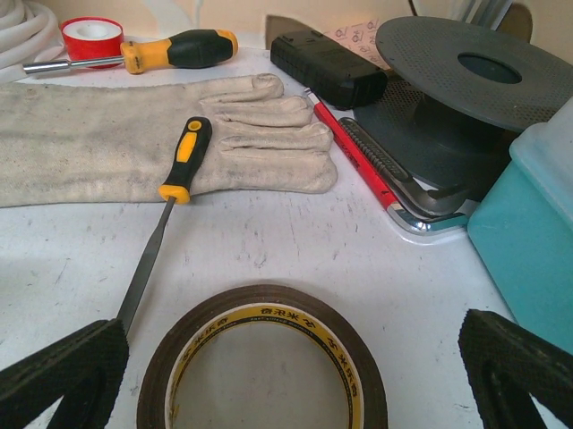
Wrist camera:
<question>Distance of the brown tape roll at (265, 357) relative to the glove at (134, 143)?</question>
<answer>15.3 centimetres</answer>
<question>Please determine how far apart the teal box at (528, 240) and the black disc at (466, 80) are.</question>
<answer>13.2 centimetres</answer>
<question>how far is it the surface at (21, 124) to the yellow-and-black-handled file at (183, 162)</question>
<answer>12.0 centimetres</answer>
